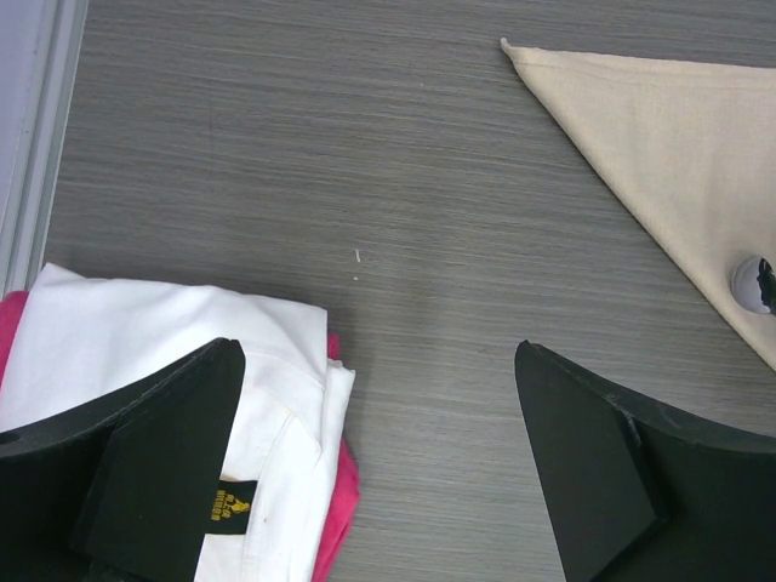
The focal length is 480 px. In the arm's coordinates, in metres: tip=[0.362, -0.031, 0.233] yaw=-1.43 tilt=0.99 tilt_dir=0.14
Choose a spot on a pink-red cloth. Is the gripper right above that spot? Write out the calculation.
Pink-red cloth: at (343, 503)
Spot straight below the gripper: (380, 348)
Gap right in the image ≈ -0.025 m
Gap up in the image ≈ -0.107 m
Image right, in the arm's axes = (cos(yaw), sin(yaw)) = (cos(-1.43), sin(-1.43)) = (0.140, -0.990)
Image up, in the arm's axes = (-sin(yaw), cos(yaw)) = (0.990, 0.140)
Move = gap right · image right + gap up · image up = -0.025 · (0.140, -0.990) + (-0.107) · (0.990, 0.140) = (-0.109, 0.010) m
New position = tip + move = (0.362, -0.031) + (-0.109, 0.010) = (0.253, -0.021) m
Distance to move = √((-0.109)² + 0.010²) = 0.109 m
Lined up (within 0.02 m)? 0.109 ≥ 0.02, so no
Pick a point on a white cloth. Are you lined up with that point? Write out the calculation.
White cloth: at (92, 336)
Spot straight below the gripper: (380, 348)
Gap right in the image ≈ -0.190 m
Gap up in the image ≈ 0.008 m
Image right, in the arm's axes = (cos(yaw), sin(yaw)) = (cos(-1.43), sin(-1.43)) = (0.140, -0.990)
Image up, in the arm's axes = (-sin(yaw), cos(yaw)) = (0.990, 0.140)
Move = gap right · image right + gap up · image up = -0.190 · (0.140, -0.990) + 0.008 · (0.990, 0.140) = (-0.019, 0.189) m
New position = tip + move = (0.362, -0.031) + (-0.019, 0.189) = (0.343, 0.158) m
Distance to move = √((-0.019)² + 0.189²) = 0.190 m
Lined up (within 0.02 m)? 0.190 ≥ 0.02, so no
